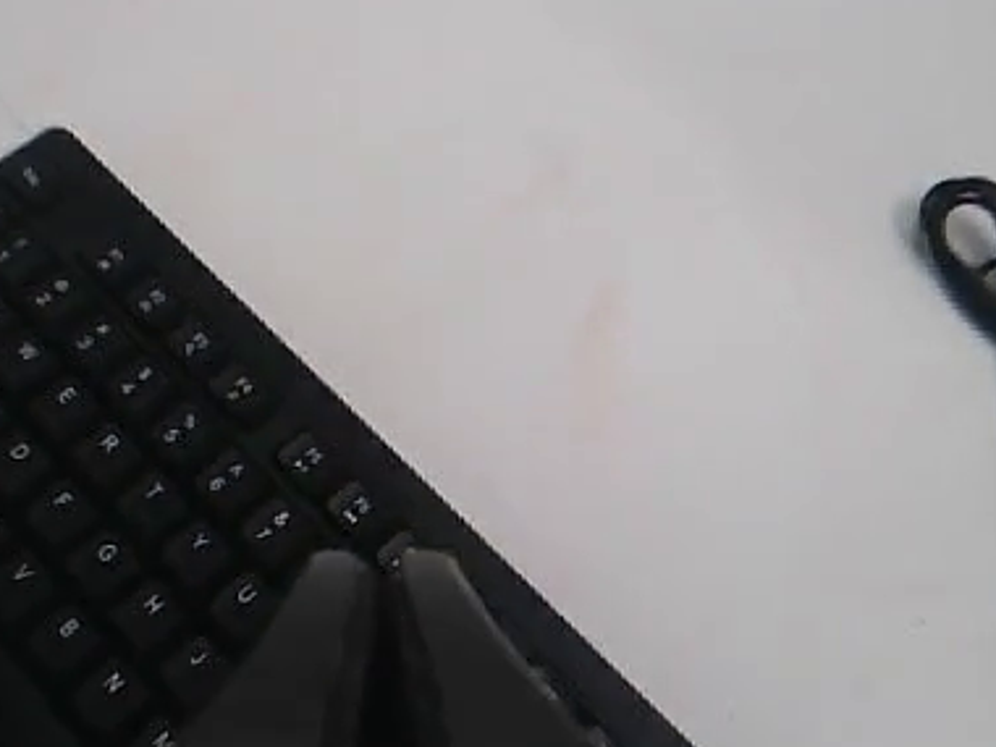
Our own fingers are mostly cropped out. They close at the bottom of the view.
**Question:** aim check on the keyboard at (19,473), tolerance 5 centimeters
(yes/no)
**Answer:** no

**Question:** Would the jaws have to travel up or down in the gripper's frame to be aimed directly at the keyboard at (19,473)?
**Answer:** Shift down.

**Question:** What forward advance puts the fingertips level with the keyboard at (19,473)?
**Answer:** 20.8 centimeters in the pointing direction.

